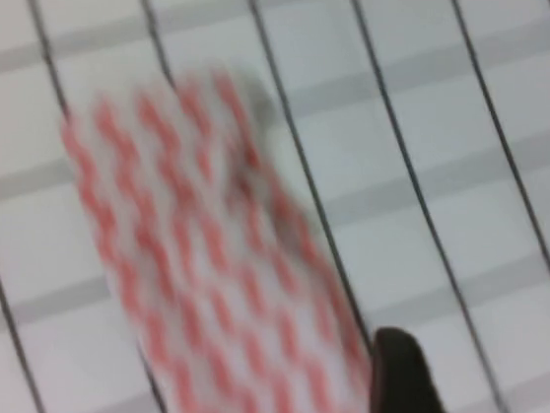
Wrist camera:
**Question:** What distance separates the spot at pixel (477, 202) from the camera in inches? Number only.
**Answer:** 9

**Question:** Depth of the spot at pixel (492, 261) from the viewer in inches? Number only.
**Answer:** 9

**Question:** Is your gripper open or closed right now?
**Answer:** I can't tell, because only one dark tip that may be part of the gripper is in view.

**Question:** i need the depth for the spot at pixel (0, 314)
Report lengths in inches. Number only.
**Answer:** 8

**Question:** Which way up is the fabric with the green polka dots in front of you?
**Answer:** The fabric's pattern is red and white, not green polka dots.

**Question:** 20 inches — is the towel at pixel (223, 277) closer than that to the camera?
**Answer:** yes

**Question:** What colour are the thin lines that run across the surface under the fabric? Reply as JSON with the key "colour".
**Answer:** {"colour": "black"}

